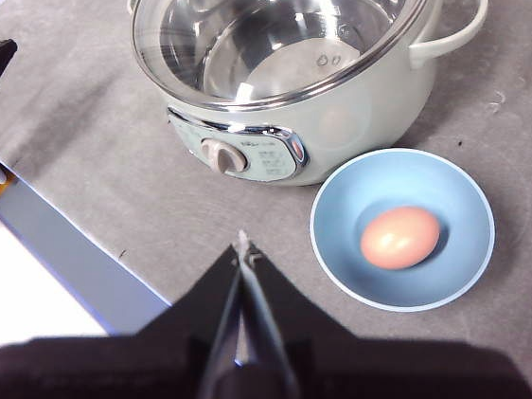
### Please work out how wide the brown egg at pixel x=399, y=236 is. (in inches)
~2.3in.

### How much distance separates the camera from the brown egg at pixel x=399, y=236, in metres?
~0.312m.

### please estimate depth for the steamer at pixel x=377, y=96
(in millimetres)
~300mm.

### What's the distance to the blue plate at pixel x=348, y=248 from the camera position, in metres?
~0.343m.

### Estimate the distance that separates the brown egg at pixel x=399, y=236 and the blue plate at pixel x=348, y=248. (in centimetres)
~4.5cm.

